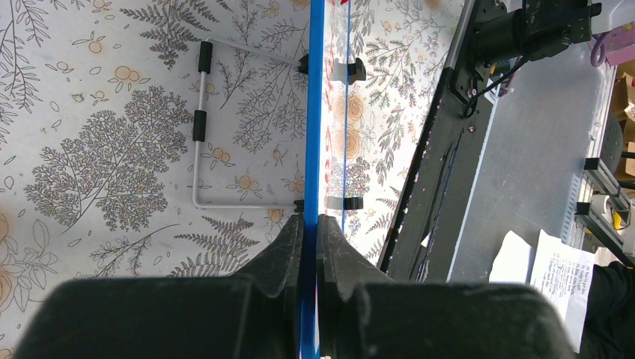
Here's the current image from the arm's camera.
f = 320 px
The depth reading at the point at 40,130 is 225 mm.
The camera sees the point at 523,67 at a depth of 577 mm.
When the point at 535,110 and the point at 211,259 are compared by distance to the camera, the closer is the point at 211,259.
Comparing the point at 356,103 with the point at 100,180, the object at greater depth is the point at 356,103.
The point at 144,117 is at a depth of 260 mm.
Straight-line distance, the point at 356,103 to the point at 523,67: 402 mm.
